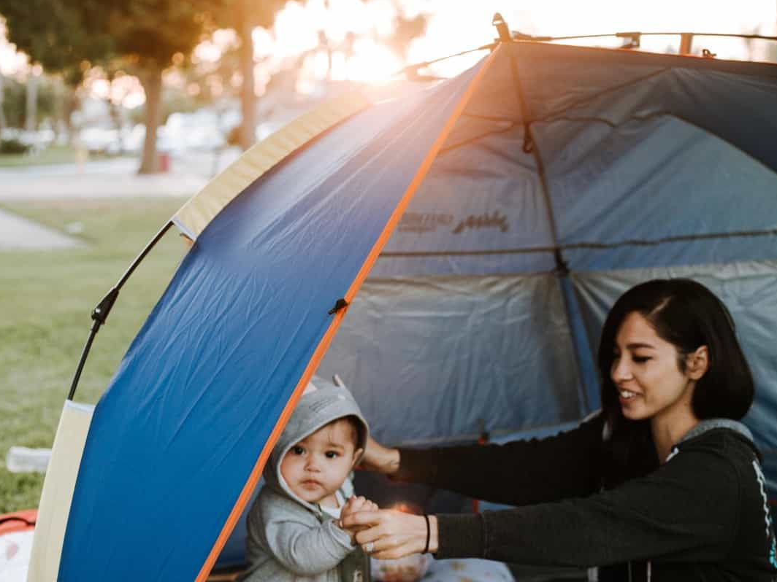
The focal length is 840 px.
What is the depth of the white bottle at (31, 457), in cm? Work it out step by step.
Edge pixels: (5, 459), (48, 461)
True span ≈ 20.4 cm
Span in pixels = √((48 − 5)² + (461 − 459)²) = 43 px
Distance = focal length × true span ÷ span in pixels = 840 × 20.4 ÷ 43 = 398.5 cm
